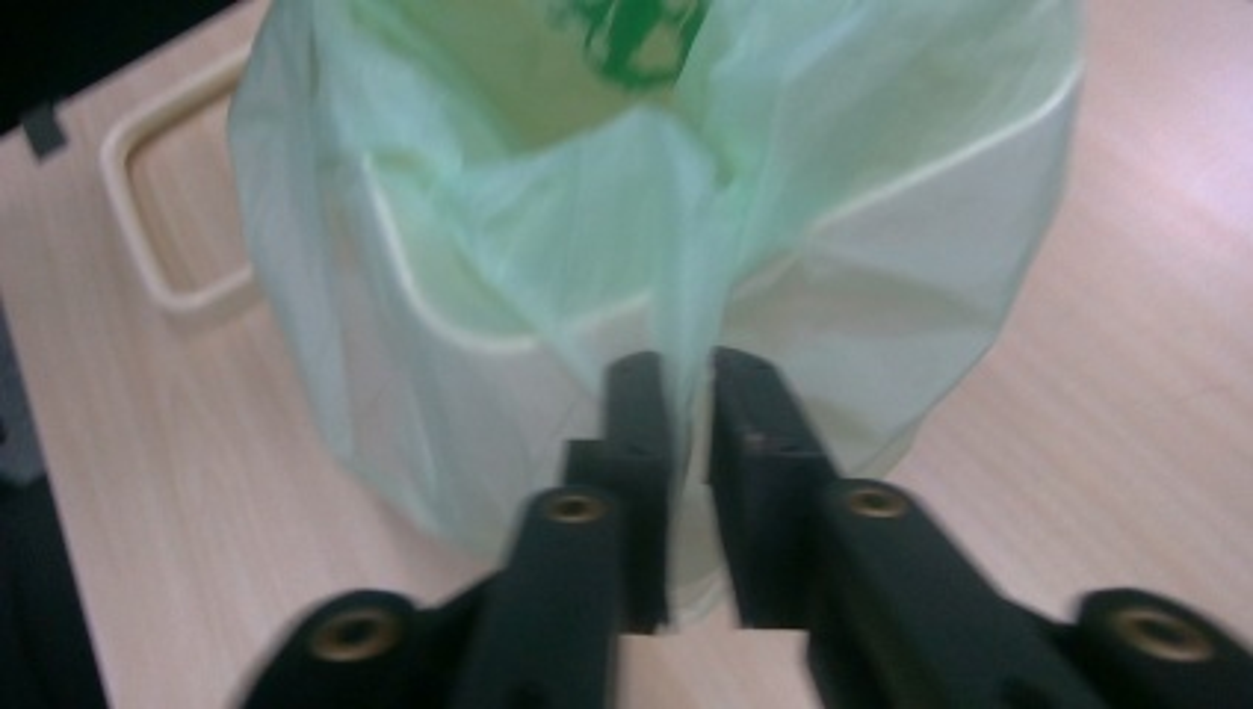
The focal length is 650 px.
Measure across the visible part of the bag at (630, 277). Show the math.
True size ~ 19.0 cm
Edges: (261, 277), (1021, 277)
Apparent size = 1021 - 261 = 760 px
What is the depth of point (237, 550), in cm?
27.0
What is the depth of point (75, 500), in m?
0.29
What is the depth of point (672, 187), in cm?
12.9
